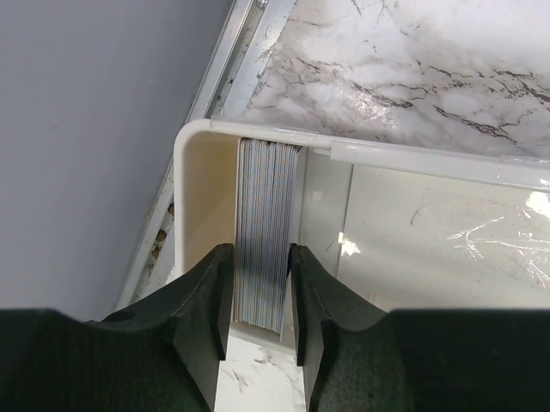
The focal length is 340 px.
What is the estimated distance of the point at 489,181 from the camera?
0.358ft

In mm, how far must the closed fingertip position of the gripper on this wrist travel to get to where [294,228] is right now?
19

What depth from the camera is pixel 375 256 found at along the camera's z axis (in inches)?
7.18

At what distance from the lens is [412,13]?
15.2 centimetres

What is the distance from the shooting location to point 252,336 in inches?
6.00

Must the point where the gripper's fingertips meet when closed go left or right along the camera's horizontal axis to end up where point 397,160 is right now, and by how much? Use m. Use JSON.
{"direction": "right", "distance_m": 0.047}

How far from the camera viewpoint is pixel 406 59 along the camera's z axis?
0.158m

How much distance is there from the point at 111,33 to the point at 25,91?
0.158 ft

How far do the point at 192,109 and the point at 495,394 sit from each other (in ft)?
0.780

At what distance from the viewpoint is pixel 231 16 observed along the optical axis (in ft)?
0.675

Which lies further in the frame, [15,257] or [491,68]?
[15,257]

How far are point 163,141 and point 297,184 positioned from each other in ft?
0.481

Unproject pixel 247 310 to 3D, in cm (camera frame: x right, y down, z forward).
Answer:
(-1.4, 4.5, 15.0)

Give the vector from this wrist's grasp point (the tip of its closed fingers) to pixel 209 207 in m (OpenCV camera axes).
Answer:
(-0.025, -0.020, 0.009)

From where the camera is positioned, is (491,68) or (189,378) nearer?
(189,378)

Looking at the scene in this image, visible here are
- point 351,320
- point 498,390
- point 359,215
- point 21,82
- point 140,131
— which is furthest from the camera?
point 140,131

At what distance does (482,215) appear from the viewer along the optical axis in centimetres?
15.9

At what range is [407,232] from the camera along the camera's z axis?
17.3 cm

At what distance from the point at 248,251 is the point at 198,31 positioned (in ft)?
0.481

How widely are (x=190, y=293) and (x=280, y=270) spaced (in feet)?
0.194

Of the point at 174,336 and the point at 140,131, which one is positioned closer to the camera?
the point at 174,336

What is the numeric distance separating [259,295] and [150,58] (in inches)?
5.79

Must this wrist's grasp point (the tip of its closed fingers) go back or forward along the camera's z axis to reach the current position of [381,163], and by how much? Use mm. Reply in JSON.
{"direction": "back", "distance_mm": 34}

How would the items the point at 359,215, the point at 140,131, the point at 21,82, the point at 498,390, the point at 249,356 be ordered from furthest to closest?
1. the point at 249,356
2. the point at 140,131
3. the point at 359,215
4. the point at 21,82
5. the point at 498,390

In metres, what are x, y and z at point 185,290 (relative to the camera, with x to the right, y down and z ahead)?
(-0.025, 0.022, 0.091)

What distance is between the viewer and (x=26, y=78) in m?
0.141

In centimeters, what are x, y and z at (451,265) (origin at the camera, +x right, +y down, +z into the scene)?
(8.8, 2.8, 16.9)
